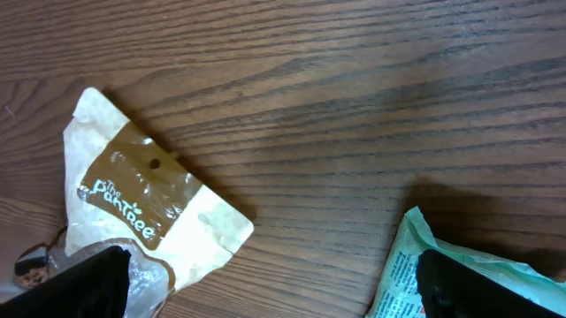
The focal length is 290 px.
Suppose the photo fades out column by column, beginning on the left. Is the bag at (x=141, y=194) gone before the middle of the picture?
Yes.

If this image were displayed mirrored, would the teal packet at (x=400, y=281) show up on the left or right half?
Left.

